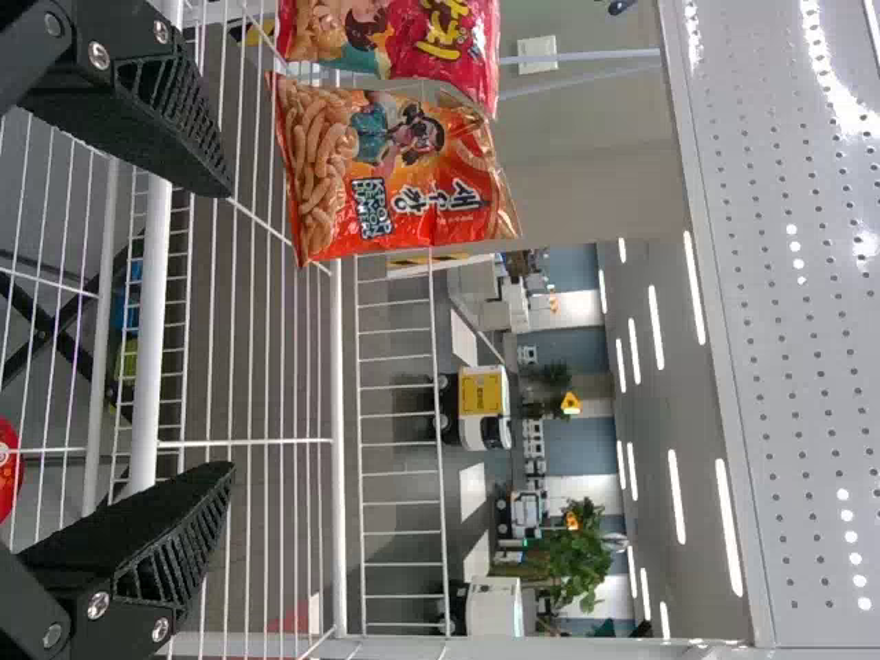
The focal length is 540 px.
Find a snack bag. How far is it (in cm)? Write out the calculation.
Pixel: (437, 40)
Edge pixels: (280, 53), (496, 58)
Size in the image = √((496 − 280)² + (58 − 53)²) = 216 px
Real size ≈ 21.1 cm
Depth = focal length × real size ÷ size in the image = 540 × 21.1 ÷ 216 = 52.8 cm
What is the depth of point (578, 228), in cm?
209.6
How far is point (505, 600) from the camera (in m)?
4.313
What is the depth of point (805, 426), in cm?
43.9
